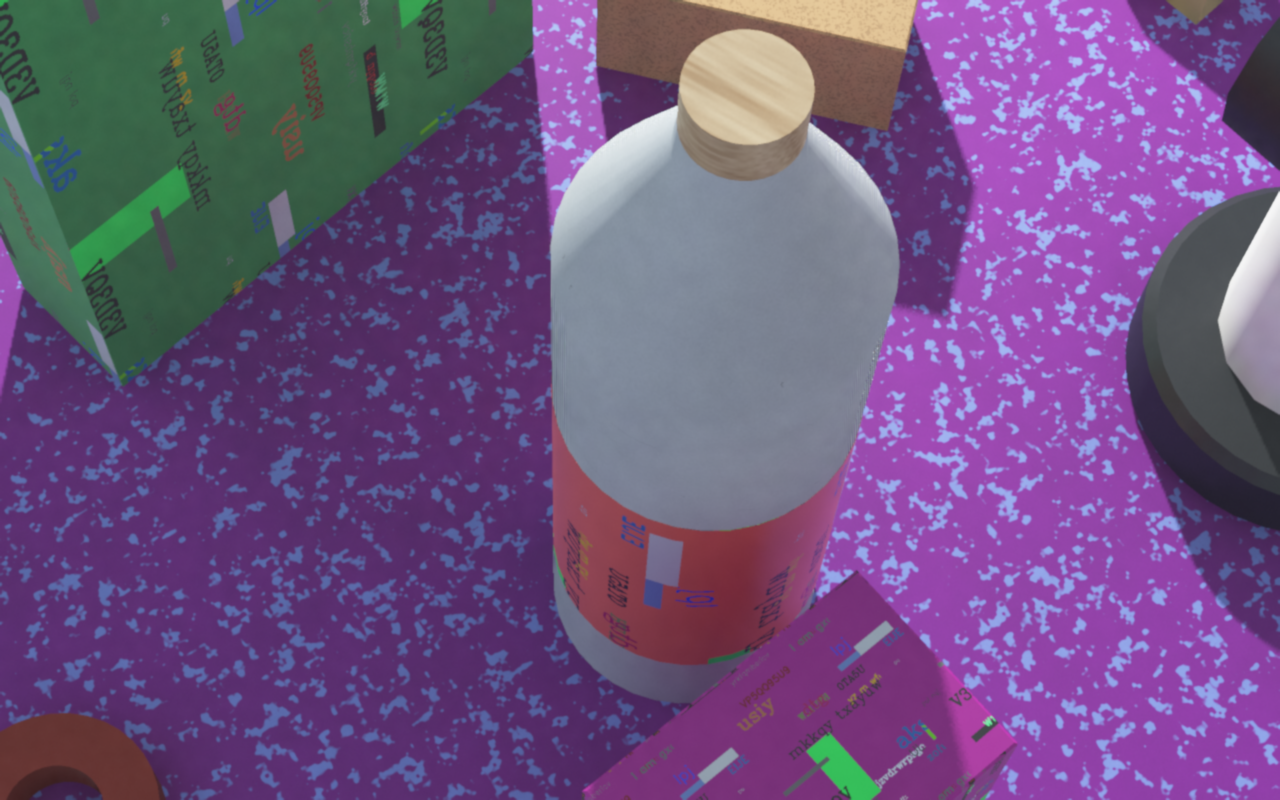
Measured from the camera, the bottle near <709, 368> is 22.6 inches away.
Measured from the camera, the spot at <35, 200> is 28.8 inches away.
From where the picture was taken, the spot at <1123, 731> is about 31.3 inches away.
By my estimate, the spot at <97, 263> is 30.0 inches from the camera.
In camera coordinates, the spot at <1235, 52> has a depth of 35.8 inches.
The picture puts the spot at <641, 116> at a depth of 35.0 inches.
